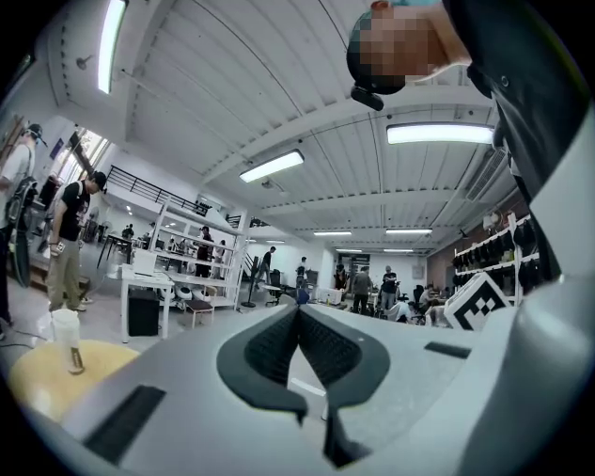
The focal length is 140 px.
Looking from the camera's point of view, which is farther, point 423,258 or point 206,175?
point 423,258

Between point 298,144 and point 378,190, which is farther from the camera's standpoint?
point 378,190

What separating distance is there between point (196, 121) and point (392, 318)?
446.7cm

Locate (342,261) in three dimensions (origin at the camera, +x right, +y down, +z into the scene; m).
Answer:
(1.654, 0.884, 5.059)

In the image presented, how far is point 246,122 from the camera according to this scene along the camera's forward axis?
1.517 metres

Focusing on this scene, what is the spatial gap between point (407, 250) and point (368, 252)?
4.638 ft

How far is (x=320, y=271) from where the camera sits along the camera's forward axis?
4.537 m

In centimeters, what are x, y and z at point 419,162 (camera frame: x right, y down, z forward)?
(187.5, -115.2, 162.9)

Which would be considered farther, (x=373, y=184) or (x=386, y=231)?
(x=386, y=231)

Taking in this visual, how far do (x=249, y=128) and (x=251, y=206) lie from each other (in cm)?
256.4

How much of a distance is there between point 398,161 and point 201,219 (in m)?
3.668

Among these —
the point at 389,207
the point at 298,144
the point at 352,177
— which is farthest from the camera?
the point at 389,207

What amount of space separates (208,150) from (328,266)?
4580 millimetres

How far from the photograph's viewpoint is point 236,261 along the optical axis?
3611mm

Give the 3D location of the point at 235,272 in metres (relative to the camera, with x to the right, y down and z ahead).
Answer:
(-1.653, 0.922, 3.571)

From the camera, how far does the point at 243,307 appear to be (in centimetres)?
341.5

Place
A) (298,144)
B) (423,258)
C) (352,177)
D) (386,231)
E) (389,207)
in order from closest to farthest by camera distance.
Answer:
1. (298,144)
2. (352,177)
3. (389,207)
4. (386,231)
5. (423,258)

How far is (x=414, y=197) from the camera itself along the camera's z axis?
227.1cm

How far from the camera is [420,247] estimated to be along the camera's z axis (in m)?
4.187

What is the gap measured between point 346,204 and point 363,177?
817 mm

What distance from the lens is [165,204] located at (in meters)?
1.849

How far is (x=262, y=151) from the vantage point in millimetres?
2051

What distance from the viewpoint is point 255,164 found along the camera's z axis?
2.364 meters
